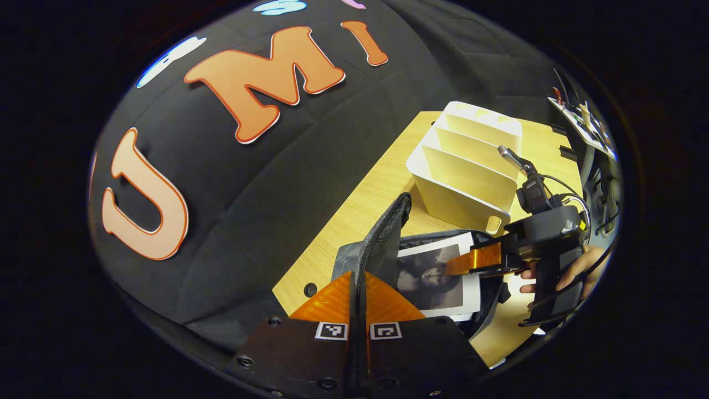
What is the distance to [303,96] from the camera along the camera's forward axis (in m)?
0.350

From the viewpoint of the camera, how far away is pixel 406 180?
0.577 metres

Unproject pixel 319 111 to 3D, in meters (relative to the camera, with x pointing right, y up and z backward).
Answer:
(-0.092, 0.279, -0.409)

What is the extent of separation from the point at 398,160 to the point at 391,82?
1.232ft

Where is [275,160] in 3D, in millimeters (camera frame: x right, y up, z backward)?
(-191, 119, -389)

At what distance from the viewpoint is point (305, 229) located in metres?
0.564

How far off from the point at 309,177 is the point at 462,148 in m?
0.432

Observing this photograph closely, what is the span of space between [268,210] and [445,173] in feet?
1.541

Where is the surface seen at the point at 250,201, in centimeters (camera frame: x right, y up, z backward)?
(-25.4, 0.6, -38.5)

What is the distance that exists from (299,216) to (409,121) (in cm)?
69.3

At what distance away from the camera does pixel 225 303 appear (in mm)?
402

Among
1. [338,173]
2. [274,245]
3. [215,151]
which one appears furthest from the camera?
[338,173]

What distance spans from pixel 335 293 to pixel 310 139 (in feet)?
1.429

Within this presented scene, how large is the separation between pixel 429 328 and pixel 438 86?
109.3 cm

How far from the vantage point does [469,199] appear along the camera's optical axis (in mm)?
266

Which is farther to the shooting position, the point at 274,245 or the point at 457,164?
the point at 274,245

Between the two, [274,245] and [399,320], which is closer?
[399,320]

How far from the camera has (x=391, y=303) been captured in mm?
88

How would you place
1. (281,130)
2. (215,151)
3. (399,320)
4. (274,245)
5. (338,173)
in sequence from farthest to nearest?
(338,173) > (274,245) > (281,130) > (215,151) > (399,320)

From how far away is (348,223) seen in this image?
584 mm

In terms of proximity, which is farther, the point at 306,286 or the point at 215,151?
the point at 306,286

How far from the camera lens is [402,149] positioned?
2.203 feet

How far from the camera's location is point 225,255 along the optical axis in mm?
374
